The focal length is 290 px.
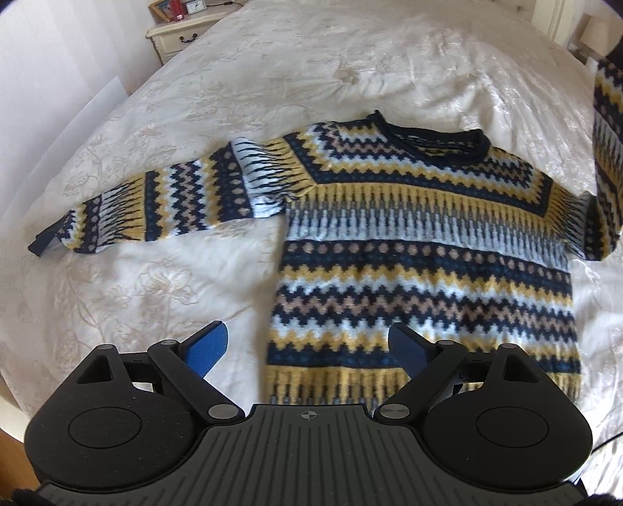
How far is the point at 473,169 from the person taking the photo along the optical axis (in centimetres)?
36.3

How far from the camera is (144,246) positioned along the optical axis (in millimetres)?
321

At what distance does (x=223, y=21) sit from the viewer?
0.696 m

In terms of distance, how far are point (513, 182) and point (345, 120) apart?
285mm

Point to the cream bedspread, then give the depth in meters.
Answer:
(155, 292), 0.297 meters

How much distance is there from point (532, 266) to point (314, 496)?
1.268ft

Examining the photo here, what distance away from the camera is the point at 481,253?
30.4cm

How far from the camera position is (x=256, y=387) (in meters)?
0.248

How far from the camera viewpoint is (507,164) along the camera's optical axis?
366 millimetres

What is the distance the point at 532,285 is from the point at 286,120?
43.3cm

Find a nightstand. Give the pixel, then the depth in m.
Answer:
[182, 35], 1.112 m

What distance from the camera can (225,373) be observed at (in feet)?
0.834

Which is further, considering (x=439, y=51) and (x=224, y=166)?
(x=439, y=51)

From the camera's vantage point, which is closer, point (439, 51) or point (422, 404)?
point (422, 404)

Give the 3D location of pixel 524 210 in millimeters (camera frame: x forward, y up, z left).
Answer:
(330, 72, -315)

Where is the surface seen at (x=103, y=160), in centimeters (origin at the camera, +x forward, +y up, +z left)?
(38.8, 17.3, 35.7)

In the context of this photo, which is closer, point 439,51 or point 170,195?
point 170,195

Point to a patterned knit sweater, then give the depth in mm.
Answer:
(421, 249), 313 mm

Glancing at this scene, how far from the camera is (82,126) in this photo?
0.938m

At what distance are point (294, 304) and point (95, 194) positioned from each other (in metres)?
0.365
